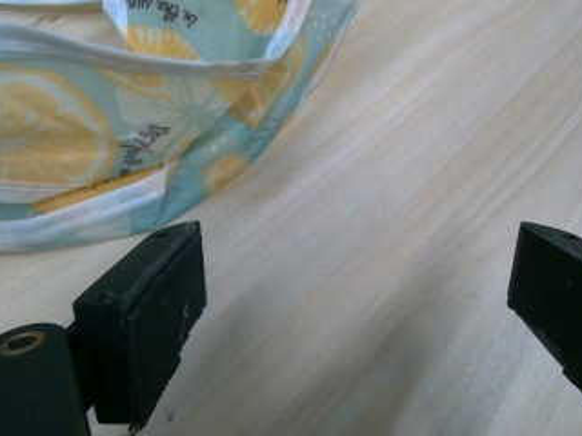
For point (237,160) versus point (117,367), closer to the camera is point (117,367).
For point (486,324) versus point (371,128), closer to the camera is point (486,324).
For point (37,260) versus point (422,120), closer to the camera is point (37,260).
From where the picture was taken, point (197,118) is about 5.3 inches away.
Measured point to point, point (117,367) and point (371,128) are 4.7 inches apart.
